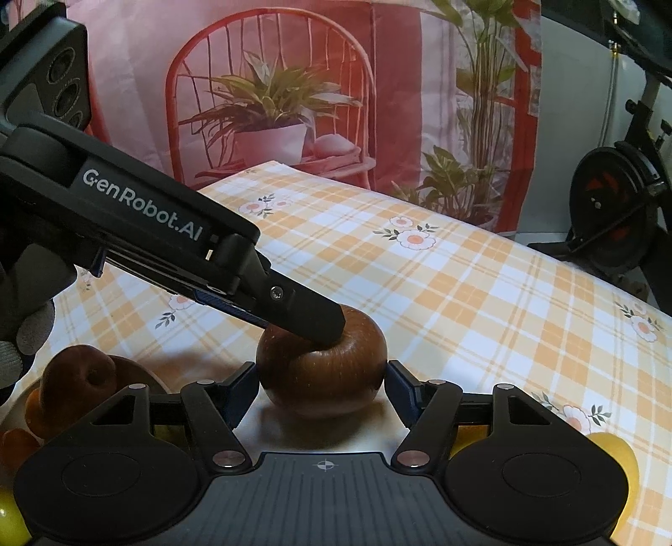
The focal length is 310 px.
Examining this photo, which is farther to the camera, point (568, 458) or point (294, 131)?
point (294, 131)

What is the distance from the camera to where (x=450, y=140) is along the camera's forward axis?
0.625m

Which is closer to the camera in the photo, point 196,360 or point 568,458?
point 568,458

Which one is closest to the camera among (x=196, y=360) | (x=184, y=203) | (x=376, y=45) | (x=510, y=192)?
(x=184, y=203)

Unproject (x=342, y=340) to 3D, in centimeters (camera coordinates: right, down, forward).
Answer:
(0.8, 1.9, 12.4)

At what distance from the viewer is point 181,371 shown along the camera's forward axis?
0.203 metres

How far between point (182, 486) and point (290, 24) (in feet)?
2.085

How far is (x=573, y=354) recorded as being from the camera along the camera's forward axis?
7.01 inches

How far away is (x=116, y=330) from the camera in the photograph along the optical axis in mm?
238

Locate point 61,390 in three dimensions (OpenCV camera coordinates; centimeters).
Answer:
(-14.3, 5.3, 12.1)

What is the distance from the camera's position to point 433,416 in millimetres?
74

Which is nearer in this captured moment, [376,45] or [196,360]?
[196,360]

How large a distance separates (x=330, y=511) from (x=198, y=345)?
20.1 cm

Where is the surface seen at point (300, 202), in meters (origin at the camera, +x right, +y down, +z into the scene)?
(-0.028, -0.118, 0.391)

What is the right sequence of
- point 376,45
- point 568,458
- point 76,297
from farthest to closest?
point 376,45 → point 76,297 → point 568,458

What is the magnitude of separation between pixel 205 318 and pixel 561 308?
30.5cm

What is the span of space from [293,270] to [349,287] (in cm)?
5.5

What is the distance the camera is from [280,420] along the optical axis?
17.2 cm

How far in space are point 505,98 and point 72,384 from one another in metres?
0.903

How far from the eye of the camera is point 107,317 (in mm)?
252

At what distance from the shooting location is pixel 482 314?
0.221 m

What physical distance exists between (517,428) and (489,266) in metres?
0.240

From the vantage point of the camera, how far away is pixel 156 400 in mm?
82
